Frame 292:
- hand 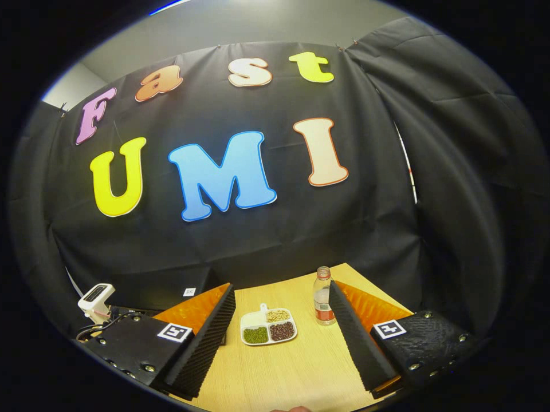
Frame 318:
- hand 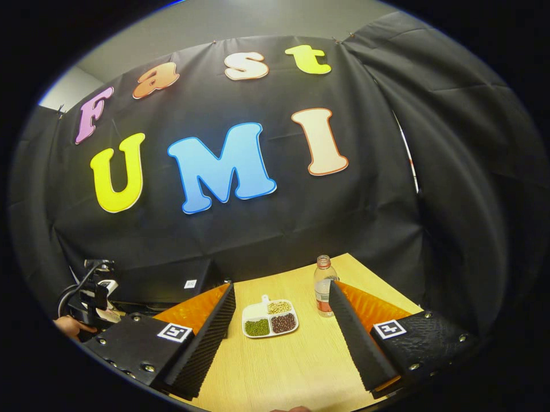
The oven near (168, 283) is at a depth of 41.6cm.
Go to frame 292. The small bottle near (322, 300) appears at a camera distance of 37.2cm.
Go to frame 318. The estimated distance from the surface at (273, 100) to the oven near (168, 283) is 78.9cm.
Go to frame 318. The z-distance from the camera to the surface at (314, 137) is 63.9cm.
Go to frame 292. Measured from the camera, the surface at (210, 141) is 59.0cm away.
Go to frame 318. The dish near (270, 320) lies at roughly 42.0cm from the camera.
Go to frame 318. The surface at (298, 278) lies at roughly 63.5cm from the camera.
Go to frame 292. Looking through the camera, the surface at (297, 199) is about 66.6cm away.
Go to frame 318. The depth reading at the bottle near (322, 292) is 38.0cm.
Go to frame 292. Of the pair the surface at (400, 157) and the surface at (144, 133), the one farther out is the surface at (400, 157).
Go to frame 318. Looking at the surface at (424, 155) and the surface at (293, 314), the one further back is the surface at (424, 155).
